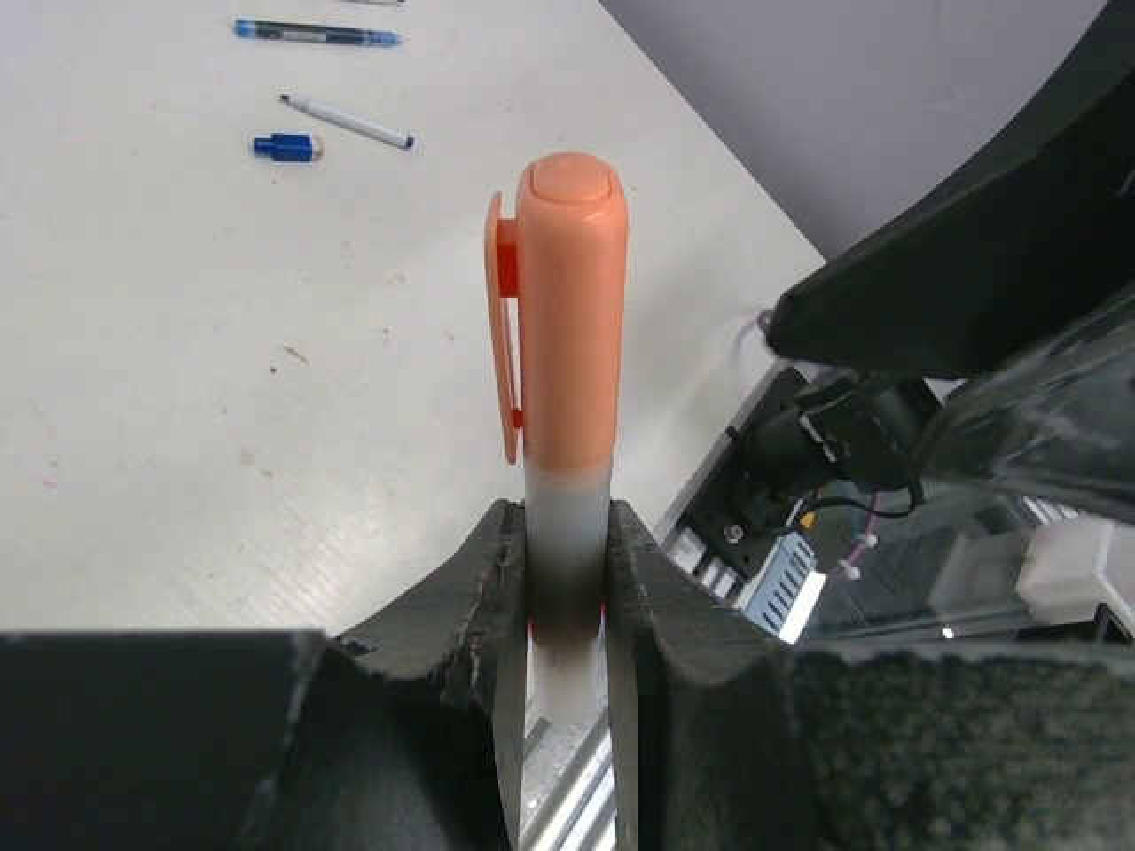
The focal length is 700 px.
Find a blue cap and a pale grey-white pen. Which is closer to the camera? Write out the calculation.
Blue cap: pixel (288, 148), depth ≈ 42.8 cm
Pale grey-white pen: pixel (568, 532), depth ≈ 11.4 cm
Comparison: 11.4 < 42.8
Closer to the camera: pale grey-white pen
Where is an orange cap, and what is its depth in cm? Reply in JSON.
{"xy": [571, 302], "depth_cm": 8.7}
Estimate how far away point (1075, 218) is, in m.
0.151
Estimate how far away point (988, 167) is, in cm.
14.6
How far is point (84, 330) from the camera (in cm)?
34.3
